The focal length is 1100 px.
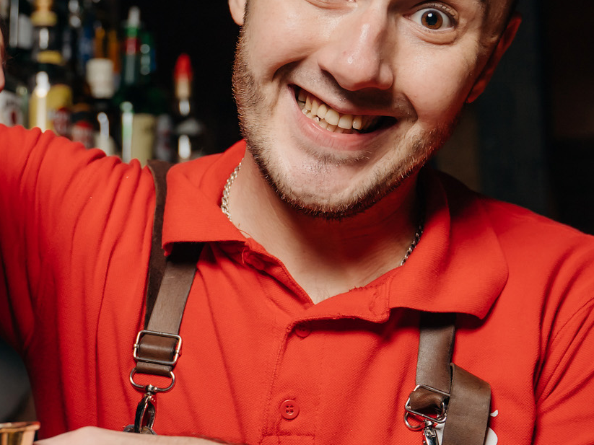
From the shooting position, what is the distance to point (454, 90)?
50.7 inches

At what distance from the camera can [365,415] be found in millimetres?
1219

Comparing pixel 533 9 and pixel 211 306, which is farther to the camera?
pixel 533 9

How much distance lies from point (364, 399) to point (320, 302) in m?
0.13

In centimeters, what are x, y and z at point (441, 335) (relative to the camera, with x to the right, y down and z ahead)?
(16, 13, 124)

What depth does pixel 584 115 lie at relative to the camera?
22.2 ft

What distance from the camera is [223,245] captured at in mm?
1312

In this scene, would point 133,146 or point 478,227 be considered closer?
point 478,227

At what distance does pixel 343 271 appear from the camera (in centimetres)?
133

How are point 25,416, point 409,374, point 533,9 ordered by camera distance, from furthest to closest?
point 533,9 > point 25,416 > point 409,374

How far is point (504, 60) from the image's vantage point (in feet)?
10.3

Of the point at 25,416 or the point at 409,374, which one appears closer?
the point at 409,374

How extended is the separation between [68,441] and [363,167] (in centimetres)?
70

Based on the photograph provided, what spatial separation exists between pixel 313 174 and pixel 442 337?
0.77 ft

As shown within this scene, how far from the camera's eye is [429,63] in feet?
4.15

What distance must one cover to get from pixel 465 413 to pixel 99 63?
1.36 metres

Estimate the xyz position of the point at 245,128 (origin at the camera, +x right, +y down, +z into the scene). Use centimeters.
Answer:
(-6, -11, 131)

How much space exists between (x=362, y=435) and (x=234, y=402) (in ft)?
0.50

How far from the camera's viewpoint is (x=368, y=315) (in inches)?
48.4

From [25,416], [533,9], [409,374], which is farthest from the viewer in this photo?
[533,9]

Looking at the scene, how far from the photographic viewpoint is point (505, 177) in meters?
3.07

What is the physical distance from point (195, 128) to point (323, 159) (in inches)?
57.7

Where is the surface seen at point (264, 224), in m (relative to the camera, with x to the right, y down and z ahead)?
(-0.04, 0.00, 1.36)
